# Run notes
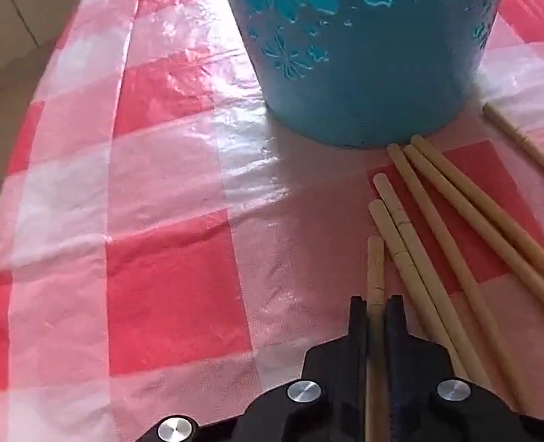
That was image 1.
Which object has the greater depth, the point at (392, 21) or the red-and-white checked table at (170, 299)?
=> the red-and-white checked table at (170, 299)
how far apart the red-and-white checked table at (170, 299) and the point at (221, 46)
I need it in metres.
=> ~0.141 metres
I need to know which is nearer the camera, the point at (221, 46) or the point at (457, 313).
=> the point at (457, 313)
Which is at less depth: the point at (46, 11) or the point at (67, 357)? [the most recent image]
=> the point at (67, 357)
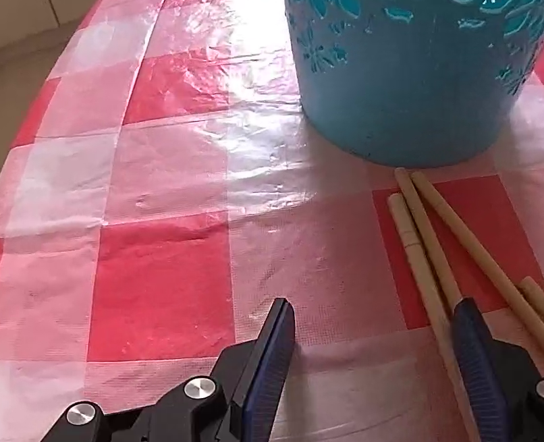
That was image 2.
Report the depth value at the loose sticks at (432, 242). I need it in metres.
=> ~0.140 metres
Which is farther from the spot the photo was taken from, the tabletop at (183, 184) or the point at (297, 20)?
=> the tabletop at (183, 184)
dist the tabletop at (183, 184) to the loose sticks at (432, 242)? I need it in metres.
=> ~0.101 metres
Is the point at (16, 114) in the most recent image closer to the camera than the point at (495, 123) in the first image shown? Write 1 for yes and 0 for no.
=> 0
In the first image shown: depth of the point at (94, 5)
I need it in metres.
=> ~0.281 metres
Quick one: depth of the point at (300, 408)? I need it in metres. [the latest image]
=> ~0.117 metres
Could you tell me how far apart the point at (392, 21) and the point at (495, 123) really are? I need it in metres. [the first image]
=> ~0.081 metres
